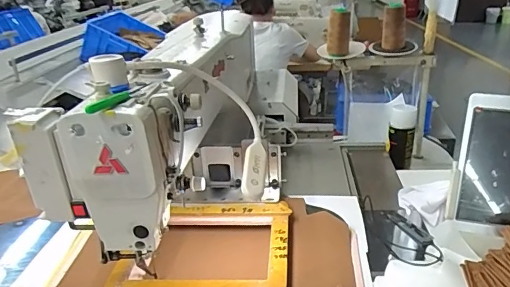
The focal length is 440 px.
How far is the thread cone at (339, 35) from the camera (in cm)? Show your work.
Edges: (341, 7), (336, 56)
True size ≈ 12.5 cm
Size in pixels = √((341 − 336)² + (56 − 7)²) = 49 px
Distance = focal length × true size ÷ size in pixels = 440 × 12.5 ÷ 49 = 112.2 cm
